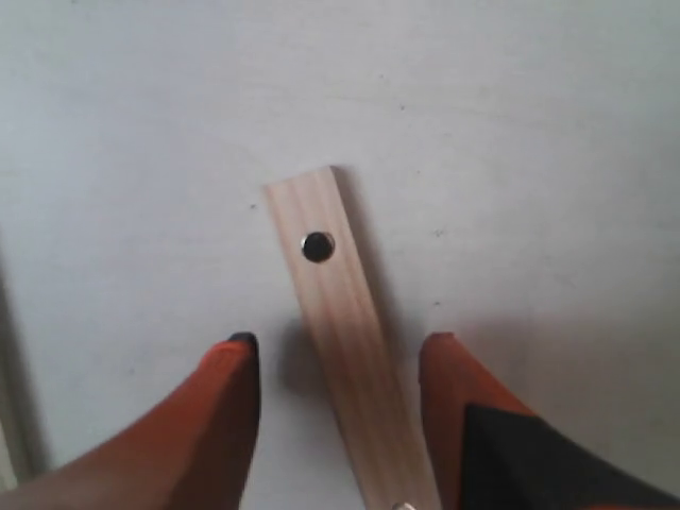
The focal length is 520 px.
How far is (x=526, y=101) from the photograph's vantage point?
0.427ft

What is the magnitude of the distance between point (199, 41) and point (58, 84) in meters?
0.033

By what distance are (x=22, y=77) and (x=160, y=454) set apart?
95 mm

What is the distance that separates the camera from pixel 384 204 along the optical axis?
5.16 inches

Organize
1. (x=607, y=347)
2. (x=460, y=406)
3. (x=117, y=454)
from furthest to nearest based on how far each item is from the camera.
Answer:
(x=607, y=347)
(x=460, y=406)
(x=117, y=454)

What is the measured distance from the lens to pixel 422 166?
0.130m

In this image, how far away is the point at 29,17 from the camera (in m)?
0.118

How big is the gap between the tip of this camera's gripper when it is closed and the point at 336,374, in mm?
8

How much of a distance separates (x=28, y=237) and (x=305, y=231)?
0.065m

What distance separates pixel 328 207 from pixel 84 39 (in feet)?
0.220

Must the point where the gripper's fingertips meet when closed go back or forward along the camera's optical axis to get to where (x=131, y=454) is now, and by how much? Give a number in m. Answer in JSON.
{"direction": "back", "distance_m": 0.049}

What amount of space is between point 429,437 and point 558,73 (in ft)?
0.300

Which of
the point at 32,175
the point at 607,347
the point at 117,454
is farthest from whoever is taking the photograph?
the point at 607,347

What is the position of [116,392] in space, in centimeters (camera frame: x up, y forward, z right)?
(-4.0, 13.2, -5.6)

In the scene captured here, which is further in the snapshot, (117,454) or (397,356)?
(397,356)

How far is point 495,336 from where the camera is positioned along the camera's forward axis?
5.50 inches

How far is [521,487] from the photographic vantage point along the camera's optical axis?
64mm

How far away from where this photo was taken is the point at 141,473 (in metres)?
0.065

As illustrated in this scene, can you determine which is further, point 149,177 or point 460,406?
point 149,177

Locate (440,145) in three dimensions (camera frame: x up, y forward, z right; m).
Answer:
(0.021, 0.129, 0.025)

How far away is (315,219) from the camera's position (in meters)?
0.128

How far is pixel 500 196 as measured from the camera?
0.133 metres

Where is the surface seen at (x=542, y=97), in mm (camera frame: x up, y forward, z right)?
(33, 130, 51)

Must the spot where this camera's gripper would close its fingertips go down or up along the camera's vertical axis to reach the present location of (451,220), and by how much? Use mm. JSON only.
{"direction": "up", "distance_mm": 35}

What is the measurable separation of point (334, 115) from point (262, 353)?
6.3cm

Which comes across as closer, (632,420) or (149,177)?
(149,177)

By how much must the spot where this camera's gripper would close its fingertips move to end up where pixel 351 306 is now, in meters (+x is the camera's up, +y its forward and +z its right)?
(0.014, 0.006, 0.001)
